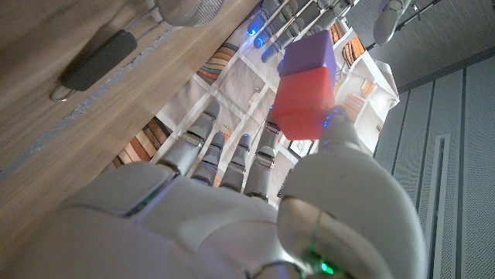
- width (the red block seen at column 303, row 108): 4.4 cm
